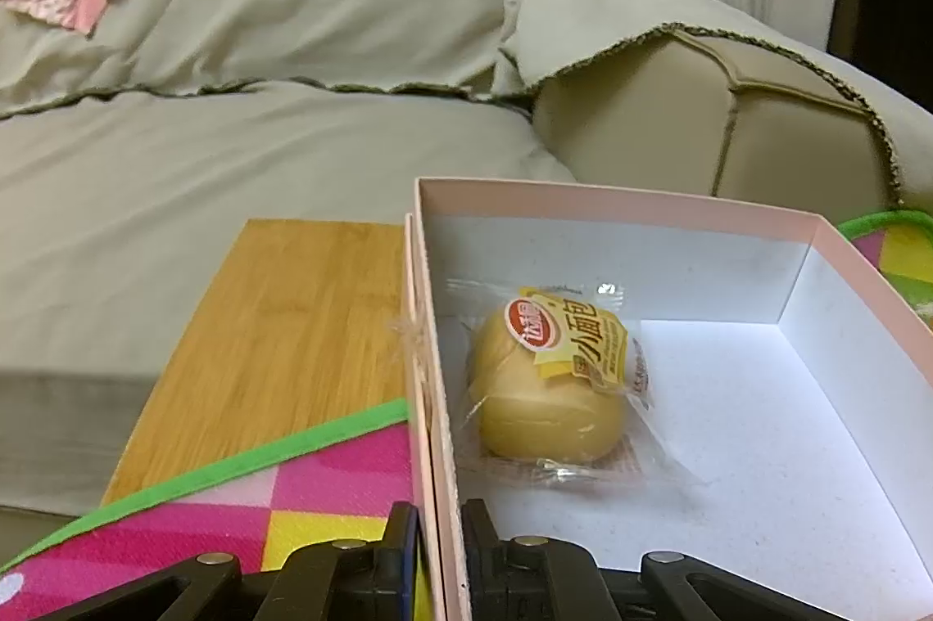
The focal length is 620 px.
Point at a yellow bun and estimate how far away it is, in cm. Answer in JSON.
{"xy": [529, 416], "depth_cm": 19.0}
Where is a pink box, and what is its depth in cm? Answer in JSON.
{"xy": [862, 483], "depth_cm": 20.2}
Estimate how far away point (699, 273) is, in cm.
25.3
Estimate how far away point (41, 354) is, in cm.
38.1
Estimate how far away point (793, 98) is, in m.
0.300
